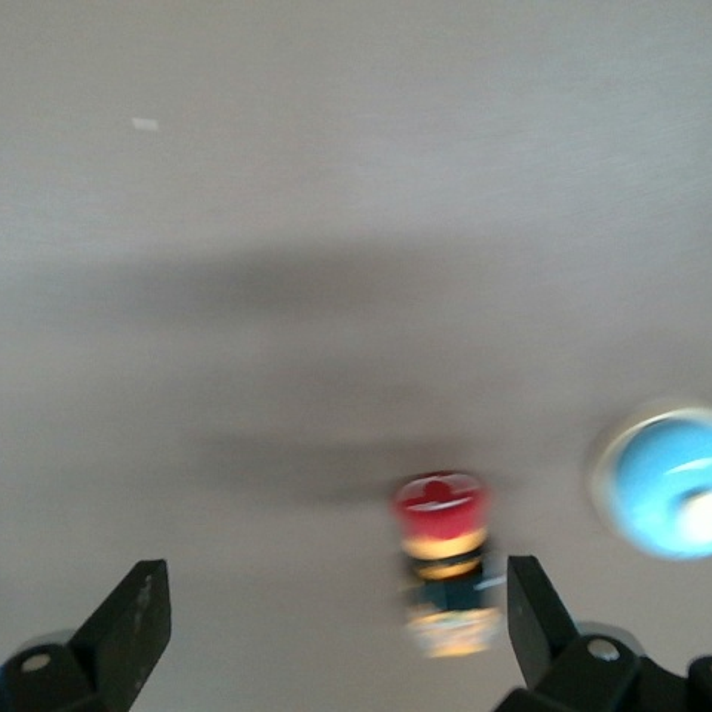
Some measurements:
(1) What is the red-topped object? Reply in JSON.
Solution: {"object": "small toy-like item with yellow and dark bands"}
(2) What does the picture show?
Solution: A blurry view of a grey surface with a small red-topped item, a round blue object with a pale rim, and black gripper fingers at the bottom.
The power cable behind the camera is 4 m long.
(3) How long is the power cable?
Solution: 4 m
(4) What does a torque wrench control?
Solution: How tightly a fastener is turned
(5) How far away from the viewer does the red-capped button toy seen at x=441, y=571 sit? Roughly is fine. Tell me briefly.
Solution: I'd say 250 millimeters.
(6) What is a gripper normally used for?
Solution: Grasping and holding objects
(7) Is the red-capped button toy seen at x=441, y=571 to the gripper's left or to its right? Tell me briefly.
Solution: I'd say right.
